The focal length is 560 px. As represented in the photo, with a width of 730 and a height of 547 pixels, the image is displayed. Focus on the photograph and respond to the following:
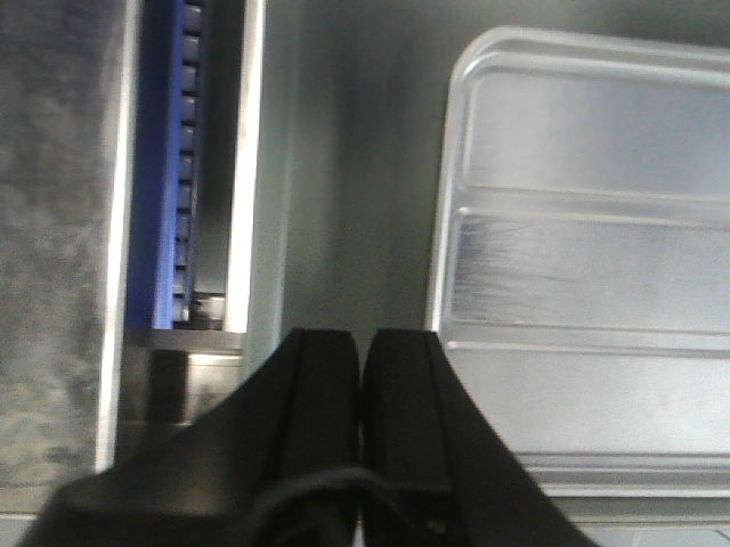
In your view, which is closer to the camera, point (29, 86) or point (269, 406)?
point (269, 406)

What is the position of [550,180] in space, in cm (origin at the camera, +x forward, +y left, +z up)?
(19.2, -6.7, 2.3)

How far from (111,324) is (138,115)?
64mm

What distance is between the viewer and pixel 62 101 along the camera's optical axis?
16.6 cm

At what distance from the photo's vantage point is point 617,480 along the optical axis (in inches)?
7.69

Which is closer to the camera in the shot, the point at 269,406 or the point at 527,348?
the point at 269,406

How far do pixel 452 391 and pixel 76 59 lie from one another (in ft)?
0.472

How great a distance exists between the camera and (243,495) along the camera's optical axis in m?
0.059

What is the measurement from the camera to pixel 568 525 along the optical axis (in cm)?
6.2

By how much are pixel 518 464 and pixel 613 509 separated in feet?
0.485

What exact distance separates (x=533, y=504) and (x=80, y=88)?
161mm

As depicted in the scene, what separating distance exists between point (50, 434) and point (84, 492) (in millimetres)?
138

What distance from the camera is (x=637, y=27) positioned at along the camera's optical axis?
0.196m

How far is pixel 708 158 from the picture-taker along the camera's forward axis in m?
0.199

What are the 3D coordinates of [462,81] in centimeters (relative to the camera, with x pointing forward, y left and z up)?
(18.6, -3.6, 5.5)

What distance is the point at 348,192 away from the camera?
7.53 inches

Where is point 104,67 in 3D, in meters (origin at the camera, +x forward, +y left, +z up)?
(0.165, 0.072, 0.052)

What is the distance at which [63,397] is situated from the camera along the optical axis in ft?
0.568

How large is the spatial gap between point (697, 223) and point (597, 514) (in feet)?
0.347

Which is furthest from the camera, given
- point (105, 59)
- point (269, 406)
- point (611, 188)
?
point (611, 188)

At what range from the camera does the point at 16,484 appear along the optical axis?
0.175m

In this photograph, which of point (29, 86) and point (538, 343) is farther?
point (538, 343)

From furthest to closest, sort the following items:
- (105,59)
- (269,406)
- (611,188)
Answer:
1. (611,188)
2. (105,59)
3. (269,406)
